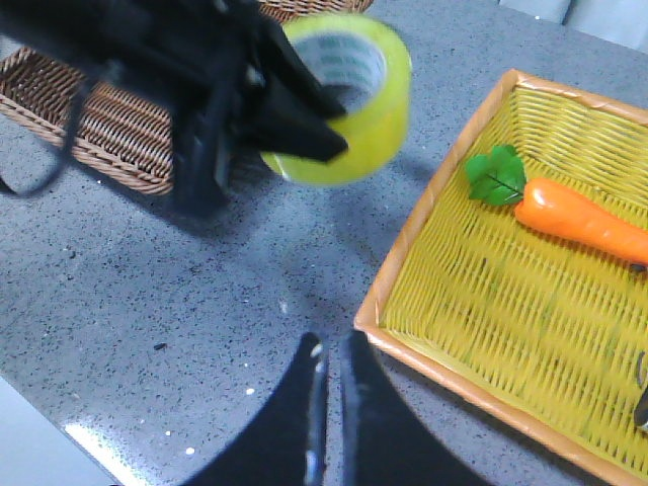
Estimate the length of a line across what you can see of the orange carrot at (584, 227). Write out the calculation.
Physical size ≈ 3.0 cm
Edges: (579, 241), (594, 204)
Apparent size = √((594 − 579)² + (241 − 204)²) = 40 px
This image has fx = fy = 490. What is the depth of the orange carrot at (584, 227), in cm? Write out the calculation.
Depth = focal length × physical size / apparent size = 490 × 3.0 / 40 = 36.8 cm
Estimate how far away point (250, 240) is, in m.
0.419
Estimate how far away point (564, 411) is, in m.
0.331
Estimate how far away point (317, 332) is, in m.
0.373
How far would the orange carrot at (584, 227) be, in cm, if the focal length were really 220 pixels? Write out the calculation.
Depth = focal length × physical size / apparent size = 220 × 3.0 / 40 = 16.5 cm
